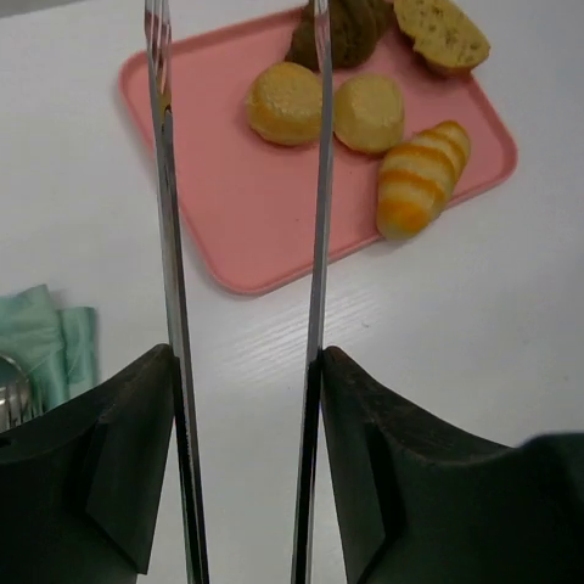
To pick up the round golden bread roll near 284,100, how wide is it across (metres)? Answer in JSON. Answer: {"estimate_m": 0.058}
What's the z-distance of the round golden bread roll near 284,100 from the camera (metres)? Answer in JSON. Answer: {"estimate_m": 0.359}
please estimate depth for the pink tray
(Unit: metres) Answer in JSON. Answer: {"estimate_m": 0.377}
